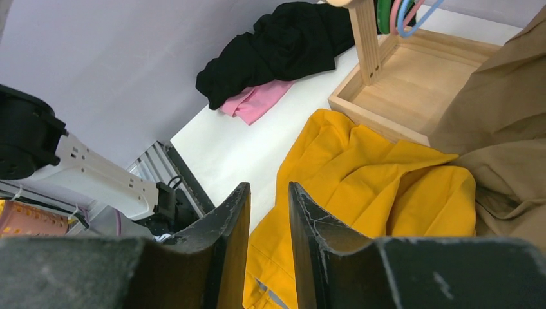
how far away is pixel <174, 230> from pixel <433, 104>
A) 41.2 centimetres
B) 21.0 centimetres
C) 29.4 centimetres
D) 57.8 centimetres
D
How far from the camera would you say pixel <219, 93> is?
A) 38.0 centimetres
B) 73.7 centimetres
B
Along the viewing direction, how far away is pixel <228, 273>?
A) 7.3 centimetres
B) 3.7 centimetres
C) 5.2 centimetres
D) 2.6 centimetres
A
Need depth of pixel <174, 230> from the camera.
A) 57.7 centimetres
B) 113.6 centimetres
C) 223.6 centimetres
A
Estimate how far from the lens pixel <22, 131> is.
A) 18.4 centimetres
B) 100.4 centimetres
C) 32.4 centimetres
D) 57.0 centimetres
C
